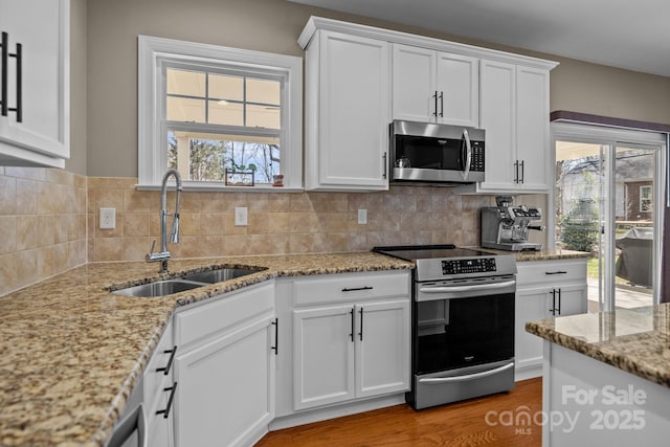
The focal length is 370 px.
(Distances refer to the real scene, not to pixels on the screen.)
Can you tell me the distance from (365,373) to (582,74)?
3.59 metres

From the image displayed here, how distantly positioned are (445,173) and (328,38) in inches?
47.8

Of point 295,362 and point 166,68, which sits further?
point 166,68

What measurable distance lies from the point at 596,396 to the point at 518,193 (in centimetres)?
241

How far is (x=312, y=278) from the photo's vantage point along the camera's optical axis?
2078 mm

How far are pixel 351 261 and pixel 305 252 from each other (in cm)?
49

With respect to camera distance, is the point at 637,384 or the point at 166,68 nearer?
the point at 637,384

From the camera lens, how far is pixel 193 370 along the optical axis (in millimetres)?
1463

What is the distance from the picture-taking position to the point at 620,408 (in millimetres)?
822

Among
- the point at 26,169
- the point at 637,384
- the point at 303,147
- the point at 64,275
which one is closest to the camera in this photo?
the point at 637,384

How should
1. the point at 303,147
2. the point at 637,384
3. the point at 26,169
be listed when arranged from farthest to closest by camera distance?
the point at 303,147, the point at 26,169, the point at 637,384

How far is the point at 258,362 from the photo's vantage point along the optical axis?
1.88 m

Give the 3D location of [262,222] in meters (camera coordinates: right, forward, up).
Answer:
(-0.52, 2.62, 0.01)

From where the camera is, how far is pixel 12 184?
4.72 feet

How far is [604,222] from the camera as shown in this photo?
3730 millimetres

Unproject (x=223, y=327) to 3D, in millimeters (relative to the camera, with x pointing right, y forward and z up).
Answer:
(-487, 1614, -453)

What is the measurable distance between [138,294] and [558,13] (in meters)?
3.44

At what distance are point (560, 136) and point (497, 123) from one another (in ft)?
3.50

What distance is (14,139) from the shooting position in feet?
3.01

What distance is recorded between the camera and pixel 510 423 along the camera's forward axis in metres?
2.15

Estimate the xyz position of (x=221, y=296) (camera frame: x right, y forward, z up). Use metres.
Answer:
(-0.49, 1.61, -0.32)

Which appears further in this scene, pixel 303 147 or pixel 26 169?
pixel 303 147

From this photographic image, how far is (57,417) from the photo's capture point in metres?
0.55
